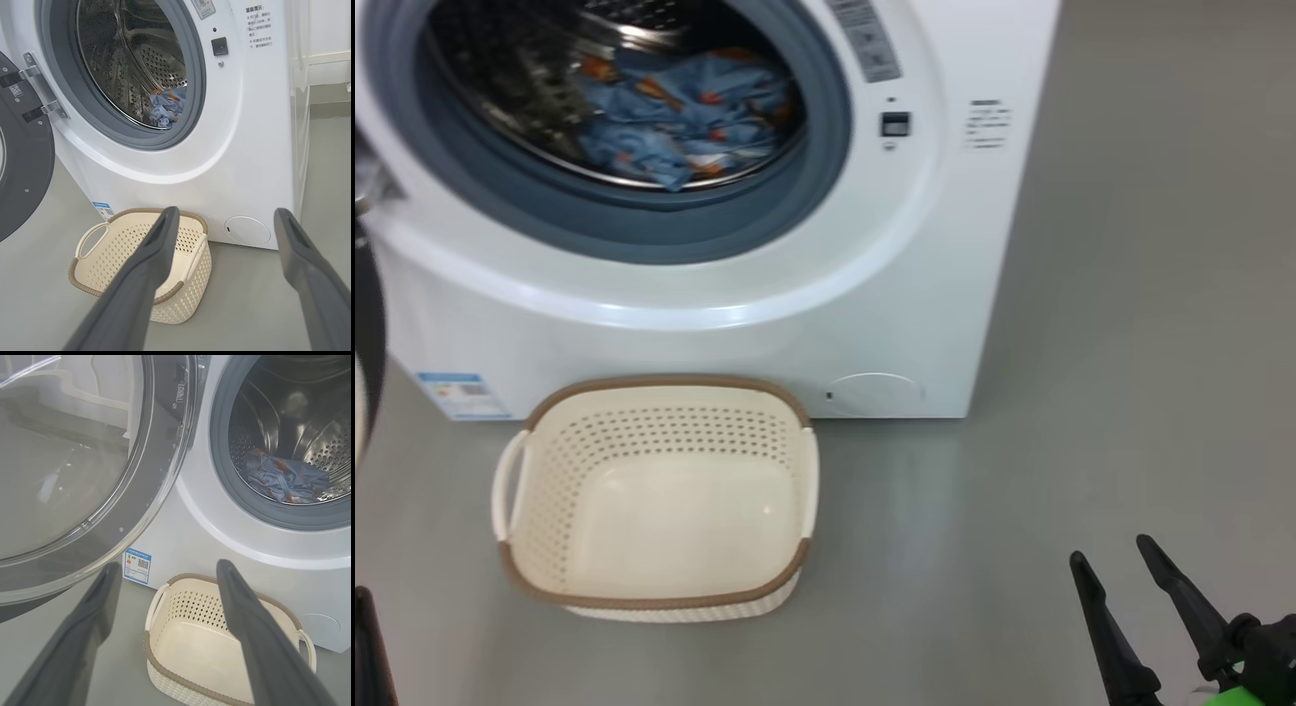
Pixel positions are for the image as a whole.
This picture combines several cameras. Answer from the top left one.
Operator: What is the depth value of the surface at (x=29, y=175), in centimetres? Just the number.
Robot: 55.4
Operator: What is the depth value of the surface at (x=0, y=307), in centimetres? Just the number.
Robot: 69.2
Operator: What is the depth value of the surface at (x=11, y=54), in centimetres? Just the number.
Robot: 49.8
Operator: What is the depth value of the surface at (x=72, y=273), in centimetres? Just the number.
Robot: 54.4
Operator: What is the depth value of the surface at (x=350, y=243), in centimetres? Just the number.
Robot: 46.2
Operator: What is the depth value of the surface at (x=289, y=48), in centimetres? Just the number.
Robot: 27.5
